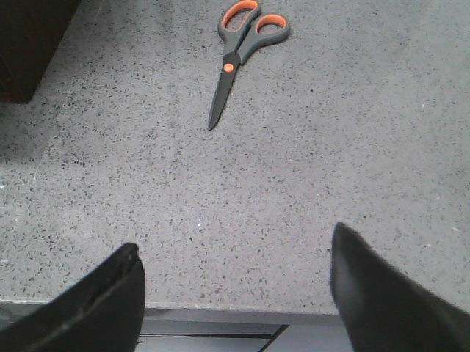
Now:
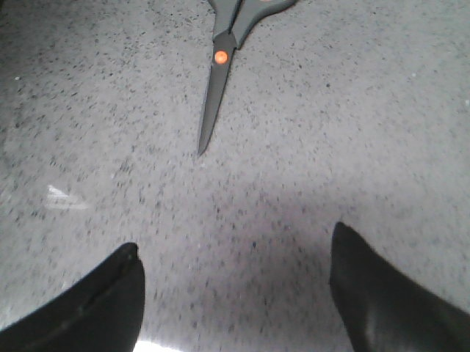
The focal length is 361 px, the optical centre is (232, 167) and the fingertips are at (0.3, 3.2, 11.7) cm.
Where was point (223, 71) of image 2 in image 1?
[230, 76]
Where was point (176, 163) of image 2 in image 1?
[191, 134]
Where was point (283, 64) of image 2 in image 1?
[276, 76]
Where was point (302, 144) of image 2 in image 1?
[291, 126]
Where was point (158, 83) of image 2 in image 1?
[179, 84]
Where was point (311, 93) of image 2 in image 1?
[298, 94]
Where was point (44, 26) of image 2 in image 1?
[95, 46]
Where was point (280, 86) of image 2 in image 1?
[274, 90]
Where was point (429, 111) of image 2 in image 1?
[392, 110]
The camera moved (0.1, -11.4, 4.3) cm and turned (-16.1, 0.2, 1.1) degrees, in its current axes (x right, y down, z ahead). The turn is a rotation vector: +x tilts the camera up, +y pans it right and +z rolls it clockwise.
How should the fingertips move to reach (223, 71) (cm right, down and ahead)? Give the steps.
In image 1: (230, 76)
Lens distortion: small
With the camera's turn undone = (230, 76) rotated by (16.1, -0.2, -1.1) degrees = (225, -43)
Disparity in y = -43 - 71 = -114 px
Pixels from centre = -43 - 167 = -210 px
Depth = (focal length · move down - pixels from centre · move ahead) / disparity = (361 · (-11.4) - (-210) · 4.3) / (-114) = (-4115.4 - (-903)) / (-114) = -3212.4 / (-114) = 28.2 cm
Right of the camera = (x - centre x) · depth / focal length = (223 - 232) · 28.2 / 361 = -0.7 cm
Down from the camera = (y - centre y) · depth / focal length = (71 - 167) · 28.2 / 361 = -7.5 cm
Offset = (right, down, depth) - fingertips = (-0.7, -7.5, 28.2) - (0.3, 3.2, 11.7) = (-1.0, -10.7, 16.5) cm
Is that point where the fingertips would close? no
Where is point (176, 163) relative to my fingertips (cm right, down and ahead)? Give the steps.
In image 1: (191, 134)
Lens distortion: small
With the camera's turn undone = (191, 134) rotated by (16.1, -0.2, -1.1) degrees = (185, 27)
Disparity in y = 27 - 163 = -136 px
Pixels from centre = 27 - 167 = -140 px
Depth = (focal length · move down - pixels from centre · move ahead) / disparity = (361 · (-11.4) - (-140) · 4.3) / (-136) = (-4115.4 - (-602)) / (-136) = -3513.4 / (-136) = 25.8 cm
Right of the camera = (x - centre x) · depth / focal length = (176 - 232) · 25.8 / 361 = -4.0 cm
Down from the camera = (y - centre y) · depth / focal length = (163 - 167) · 25.8 / 361 = -0.3 cm
Offset = (right, down, depth) - fingertips = (-4.0, -0.3, 25.8) - (0.3, 3.2, 11.7) = (-4.3, -3.5, 14.1) cm
Is that point where the fingertips would close? no
